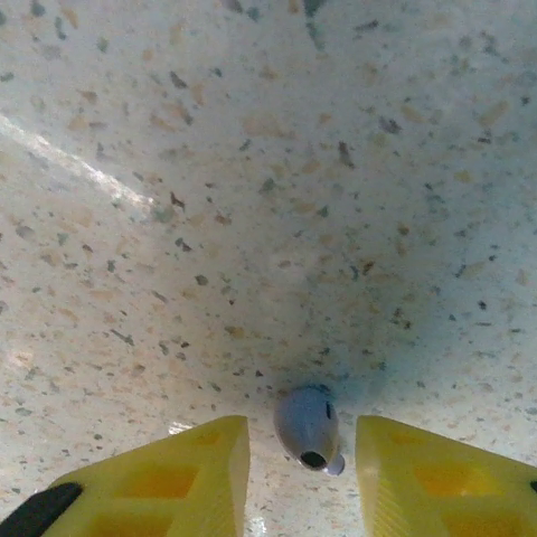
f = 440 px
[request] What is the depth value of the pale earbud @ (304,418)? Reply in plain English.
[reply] The pale earbud @ (304,418) appears at a camera distance of 8.9 centimeters.
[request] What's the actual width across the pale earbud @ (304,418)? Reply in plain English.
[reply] The true width of the pale earbud @ (304,418) is 1.2 centimeters.
